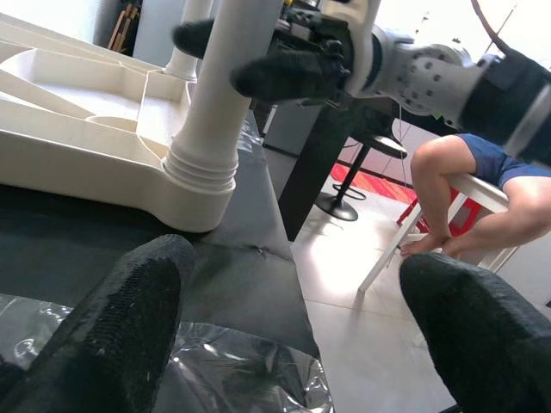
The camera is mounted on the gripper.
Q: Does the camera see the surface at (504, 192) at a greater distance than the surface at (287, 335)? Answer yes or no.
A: Yes.
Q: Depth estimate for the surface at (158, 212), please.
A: About 11.6 in.
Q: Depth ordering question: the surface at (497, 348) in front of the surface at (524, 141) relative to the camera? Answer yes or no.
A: Yes.
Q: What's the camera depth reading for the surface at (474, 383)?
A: About 2.8 in.
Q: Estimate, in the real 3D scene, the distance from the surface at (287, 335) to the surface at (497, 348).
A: About 8.0 in.
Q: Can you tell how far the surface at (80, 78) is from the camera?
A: About 18.1 in.
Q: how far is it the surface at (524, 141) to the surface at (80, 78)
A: About 19.9 in.
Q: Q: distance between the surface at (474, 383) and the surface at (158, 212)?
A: About 10.5 in.
